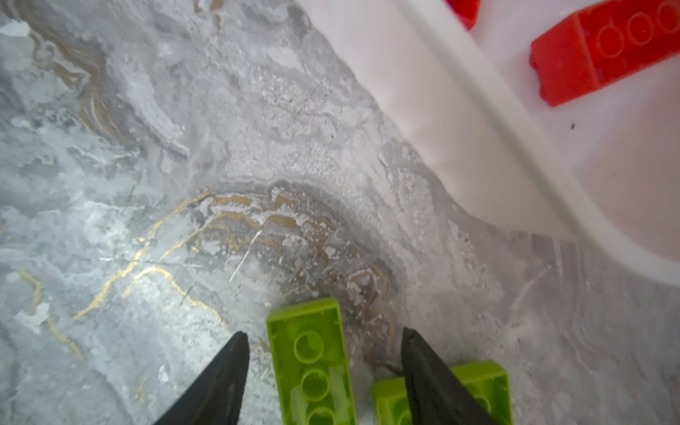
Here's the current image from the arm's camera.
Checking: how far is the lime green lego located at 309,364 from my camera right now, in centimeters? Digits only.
10.5

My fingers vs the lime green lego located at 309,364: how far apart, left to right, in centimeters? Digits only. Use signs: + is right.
-0.5

